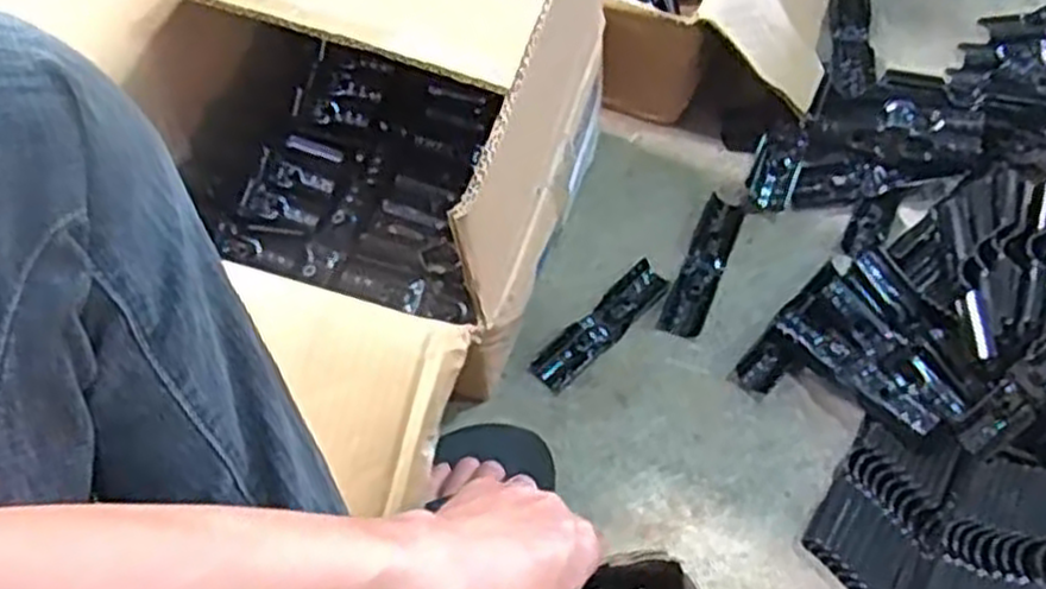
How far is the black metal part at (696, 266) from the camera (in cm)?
73.6
